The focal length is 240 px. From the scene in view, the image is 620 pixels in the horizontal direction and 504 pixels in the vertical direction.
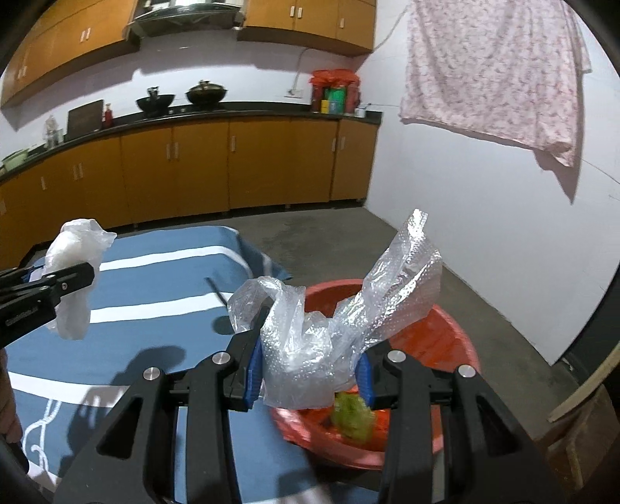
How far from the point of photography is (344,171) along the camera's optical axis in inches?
70.96

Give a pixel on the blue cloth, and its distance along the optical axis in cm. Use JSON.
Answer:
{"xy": [155, 279], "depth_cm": 31.0}

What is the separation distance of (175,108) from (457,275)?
2.26 meters

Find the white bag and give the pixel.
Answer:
[74, 248]

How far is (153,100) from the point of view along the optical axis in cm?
109.7

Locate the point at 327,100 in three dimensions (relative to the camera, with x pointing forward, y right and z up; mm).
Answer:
(1695, 143, 1249)

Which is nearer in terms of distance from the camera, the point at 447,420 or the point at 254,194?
the point at 447,420

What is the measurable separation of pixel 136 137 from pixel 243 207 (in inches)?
36.51

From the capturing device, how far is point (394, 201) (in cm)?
171.4

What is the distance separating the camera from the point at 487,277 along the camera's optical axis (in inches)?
41.53

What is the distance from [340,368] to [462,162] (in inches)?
56.27

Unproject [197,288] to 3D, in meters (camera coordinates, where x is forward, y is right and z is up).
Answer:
(0.308, -0.158, -0.051)

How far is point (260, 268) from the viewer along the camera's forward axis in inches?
25.28

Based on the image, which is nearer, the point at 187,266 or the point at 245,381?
the point at 245,381

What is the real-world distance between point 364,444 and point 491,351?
0.95 m

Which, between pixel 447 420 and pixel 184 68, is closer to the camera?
pixel 447 420

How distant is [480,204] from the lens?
104.1 centimetres

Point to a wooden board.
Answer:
(581, 396)

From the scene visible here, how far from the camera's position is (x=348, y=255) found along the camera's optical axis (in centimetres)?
136.9

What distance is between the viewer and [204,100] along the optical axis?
130.1cm

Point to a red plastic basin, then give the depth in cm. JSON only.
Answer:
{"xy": [450, 337], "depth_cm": 29.0}
